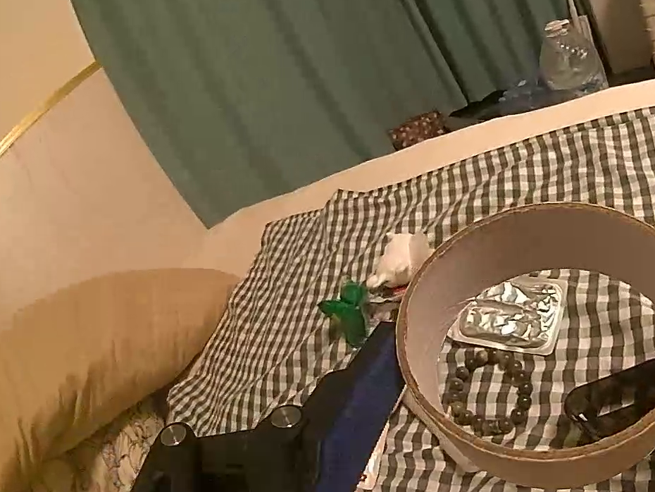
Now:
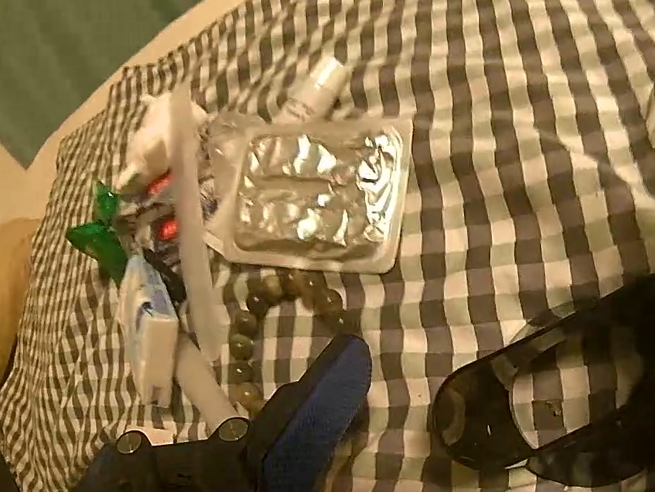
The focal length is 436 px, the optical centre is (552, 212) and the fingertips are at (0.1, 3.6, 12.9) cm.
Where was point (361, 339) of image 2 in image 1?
[530, 384]
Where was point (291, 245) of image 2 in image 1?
[496, 337]
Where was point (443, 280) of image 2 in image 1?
[575, 361]
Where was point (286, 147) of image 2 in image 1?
[498, 287]
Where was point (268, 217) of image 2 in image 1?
[485, 321]
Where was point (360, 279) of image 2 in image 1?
[533, 357]
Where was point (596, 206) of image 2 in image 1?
[649, 332]
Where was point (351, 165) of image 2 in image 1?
[534, 302]
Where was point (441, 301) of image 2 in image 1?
[573, 370]
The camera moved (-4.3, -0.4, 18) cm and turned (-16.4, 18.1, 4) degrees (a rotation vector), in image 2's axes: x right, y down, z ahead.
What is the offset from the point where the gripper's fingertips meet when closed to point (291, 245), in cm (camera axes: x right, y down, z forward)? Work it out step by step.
Same point in image 1: (496, 337)
Lens distortion: too large to triangulate
Estimated depth ≈ 16.6 cm
Right of the camera ≈ -11.4 cm
Down from the camera ≈ 1.4 cm
From the fingertips = (right, down, depth) - fingertips = (-11.4, 1.4, 16.6) - (0.1, 3.6, 12.9) = (-11.5, -2.2, 3.7) cm
Between the fingers? no
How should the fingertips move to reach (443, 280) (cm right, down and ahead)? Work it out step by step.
Same point in image 1: (575, 361)
Lens distortion: too large to triangulate
Estimated depth ≈ 15.8 cm
Right of the camera ≈ -4.1 cm
Down from the camera ≈ 2.5 cm
From the fingertips = (right, down, depth) - fingertips = (-4.1, 2.5, 15.8) - (0.1, 3.6, 12.9) = (-4.2, -1.1, 2.9) cm
Between the fingers? no
